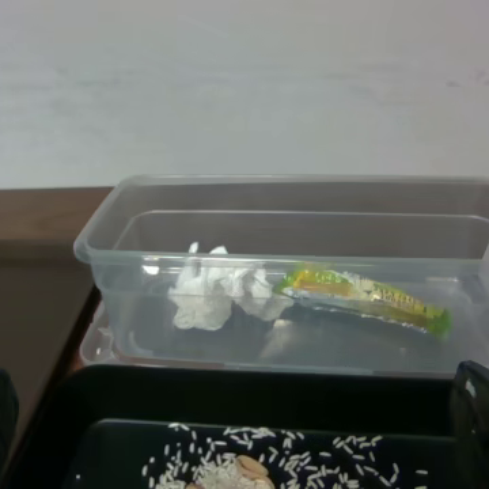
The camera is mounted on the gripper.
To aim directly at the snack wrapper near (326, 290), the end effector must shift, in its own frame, down.
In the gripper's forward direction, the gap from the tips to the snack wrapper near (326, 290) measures 173 mm.
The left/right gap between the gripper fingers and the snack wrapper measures 64 mm right.
